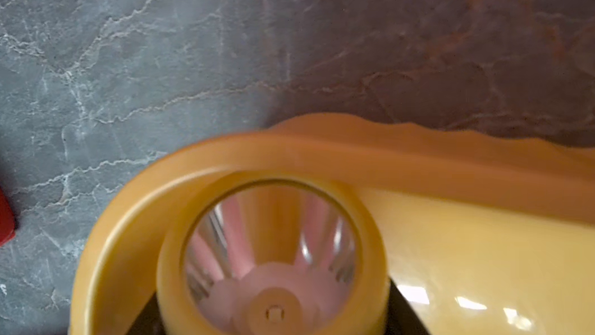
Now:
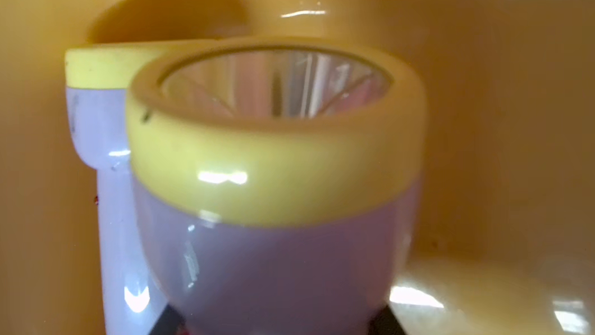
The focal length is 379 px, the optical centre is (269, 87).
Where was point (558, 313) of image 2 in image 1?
out of view
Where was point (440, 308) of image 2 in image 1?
out of view
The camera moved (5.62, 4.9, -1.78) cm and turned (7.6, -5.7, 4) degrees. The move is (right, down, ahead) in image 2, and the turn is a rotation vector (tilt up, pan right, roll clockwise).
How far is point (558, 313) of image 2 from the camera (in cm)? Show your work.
In image 1: out of view, so can't triangulate
Depth by eye ≈ 9.9 cm
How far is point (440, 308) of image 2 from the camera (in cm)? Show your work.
In image 1: out of view, so can't triangulate
Depth by eye ≈ 11.0 cm
